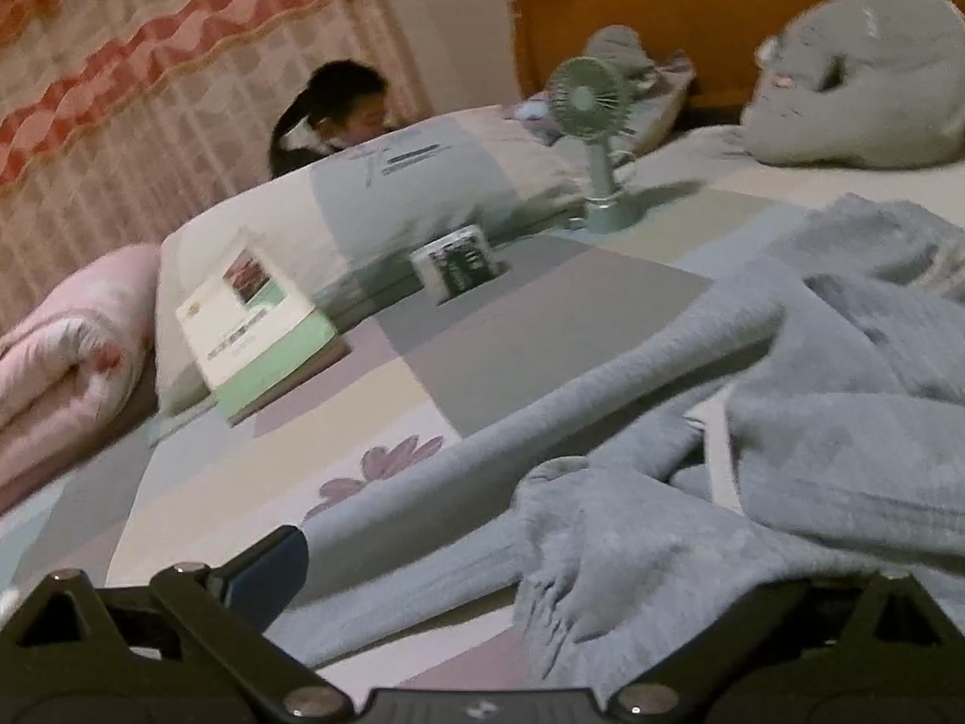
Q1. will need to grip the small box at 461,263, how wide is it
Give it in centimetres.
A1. 8.8 cm

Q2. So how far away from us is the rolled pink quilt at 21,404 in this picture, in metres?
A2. 0.740 m

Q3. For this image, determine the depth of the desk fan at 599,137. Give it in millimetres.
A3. 596 mm

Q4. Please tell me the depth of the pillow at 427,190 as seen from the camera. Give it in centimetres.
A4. 72.0 cm

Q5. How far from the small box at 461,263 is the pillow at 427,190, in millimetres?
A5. 161 mm

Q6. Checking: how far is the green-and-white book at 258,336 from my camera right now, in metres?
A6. 0.659 m

